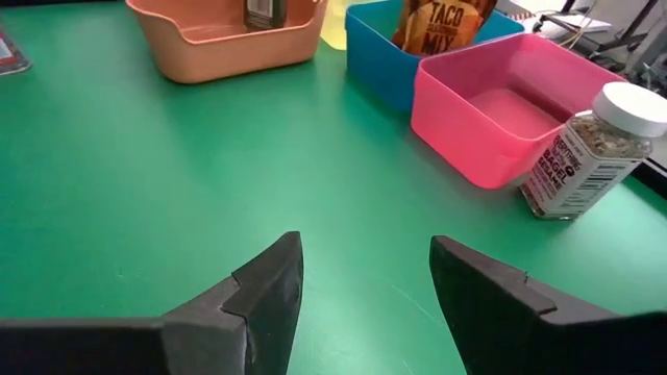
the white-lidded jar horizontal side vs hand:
Right
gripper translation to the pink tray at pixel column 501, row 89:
18.9 cm right / 2.4 cm up / 34.0 cm forward
